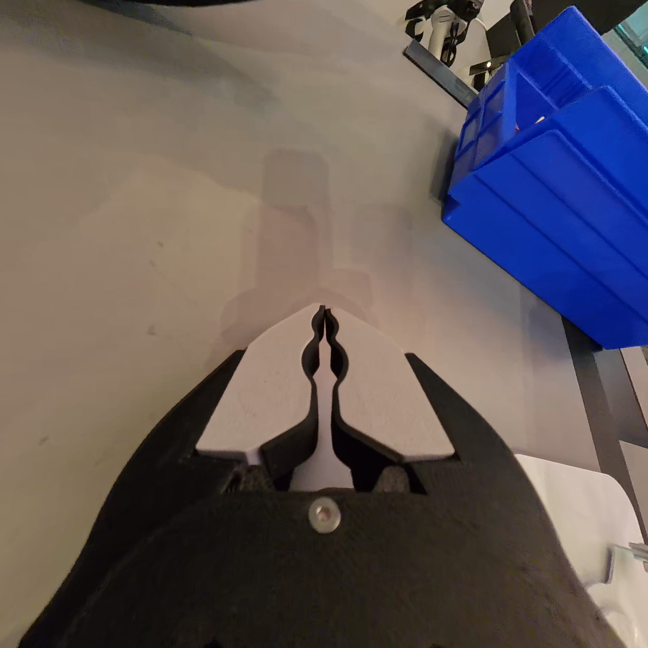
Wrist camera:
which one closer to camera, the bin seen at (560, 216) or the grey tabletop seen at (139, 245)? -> the grey tabletop
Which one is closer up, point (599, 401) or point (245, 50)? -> point (245, 50)
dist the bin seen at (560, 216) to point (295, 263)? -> 8.7 inches
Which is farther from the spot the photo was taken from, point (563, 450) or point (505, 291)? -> point (505, 291)
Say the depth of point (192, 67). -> 7.9 inches
